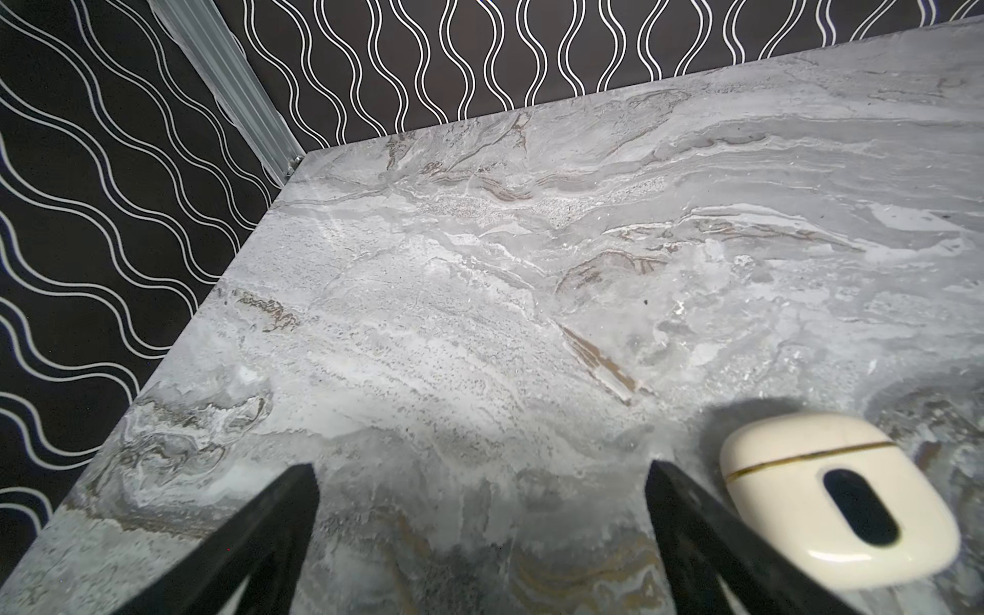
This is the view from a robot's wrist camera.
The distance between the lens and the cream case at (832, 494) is 4.1 inches.
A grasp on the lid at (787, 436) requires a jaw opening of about 0.5 inches.
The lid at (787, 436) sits 4.6 inches from the camera.
